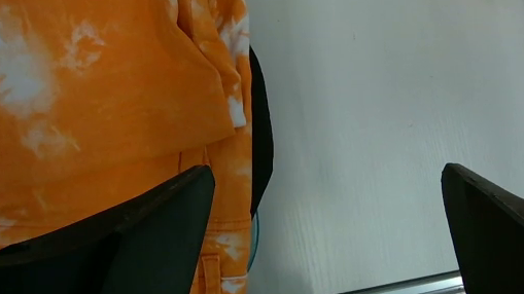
I need to center on the orange fabric seen at (119, 78). Shift left or right? -> From what I can see, left.
Along the tool's pointing axis, how far past the tip is the orange fabric seen at (119, 78)? (in millimetres) -> Around 130 mm to go.
